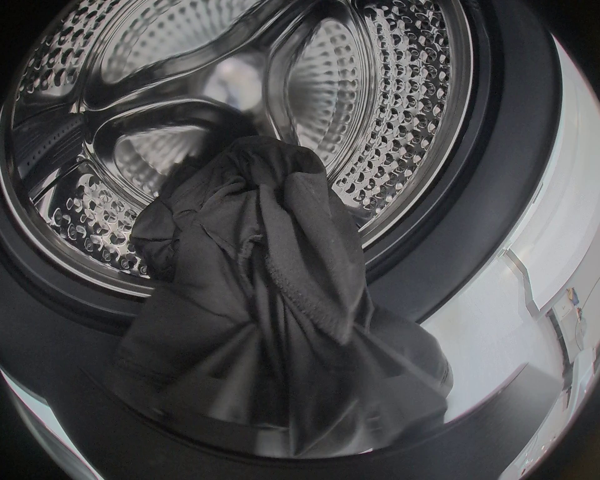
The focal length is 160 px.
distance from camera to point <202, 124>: 18.1 centimetres
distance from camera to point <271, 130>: 22.3 centimetres
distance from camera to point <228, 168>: 13.7 centimetres
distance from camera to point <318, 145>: 28.7 centimetres
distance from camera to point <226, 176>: 13.3 centimetres
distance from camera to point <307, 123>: 25.1 centimetres
